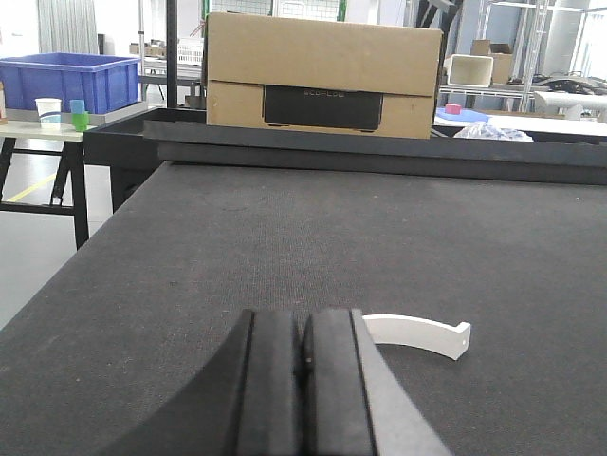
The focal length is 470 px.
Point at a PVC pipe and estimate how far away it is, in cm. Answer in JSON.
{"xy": [417, 332], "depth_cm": 38.9}
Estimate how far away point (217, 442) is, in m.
0.070
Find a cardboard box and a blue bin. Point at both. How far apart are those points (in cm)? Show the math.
Cardboard box: at (322, 75), depth ≈ 90.6 cm
Blue bin: at (69, 80), depth ≈ 135.8 cm
Offset across the image ≈ 70.9 cm
Depth offset = 135.8 - 90.6 = 45.2 cm
Straight-line distance = sqrt(offset across the image^2 + depth offset^2) = sqrt(70.9^2 + 45.2^2) = 84.1 cm
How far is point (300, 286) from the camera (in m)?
0.480
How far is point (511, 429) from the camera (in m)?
0.308
